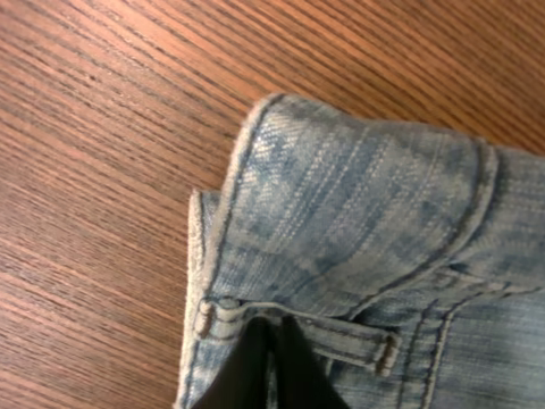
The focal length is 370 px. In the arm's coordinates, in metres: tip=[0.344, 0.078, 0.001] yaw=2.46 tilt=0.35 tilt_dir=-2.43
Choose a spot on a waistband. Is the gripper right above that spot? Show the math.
Waistband: at (367, 205)
Spot straight below the gripper: (268, 308)
Gap right in the image ≈ 0.024 m
Gap up in the image ≈ 0.035 m
Image right, in the arm's axes = (cos(yaw), sin(yaw)) = (cos(2.46), sin(2.46)) = (-0.777, 0.630)
Image up, in the arm's axes = (-sin(yaw), cos(yaw)) = (-0.630, -0.777)
Move = gap right × image right + gap up × image up = 0.024 × (-0.777, 0.630) + 0.035 × (-0.630, -0.777) = (-0.041, -0.012) m
Target = tip + move = (0.344, 0.078) + (-0.041, -0.012) = (0.303, 0.066) m
Length of the move = √((-0.041)² + (-0.012)²) = 0.043 m
Lined up (within 0.02 m)? 0.043 ≥ 0.02, so no
